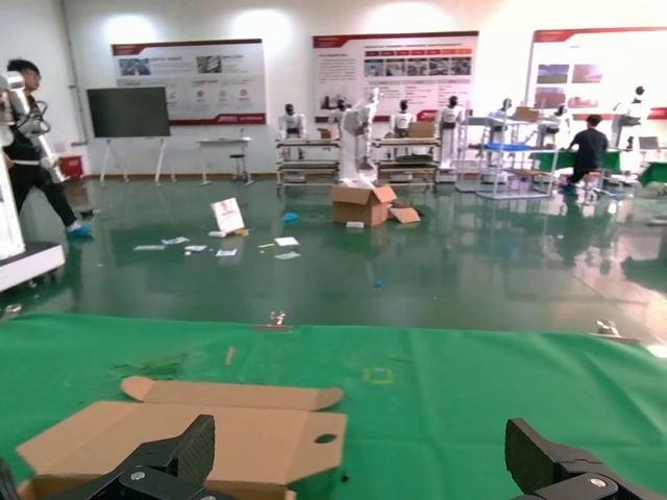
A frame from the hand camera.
Of point (90, 288) and point (528, 267), the more remote from the camera is point (528, 267).
Seen from the camera, of point (562, 34) and point (300, 395) the further one is point (562, 34).
From the lens, point (314, 147) is about 22.3ft away.
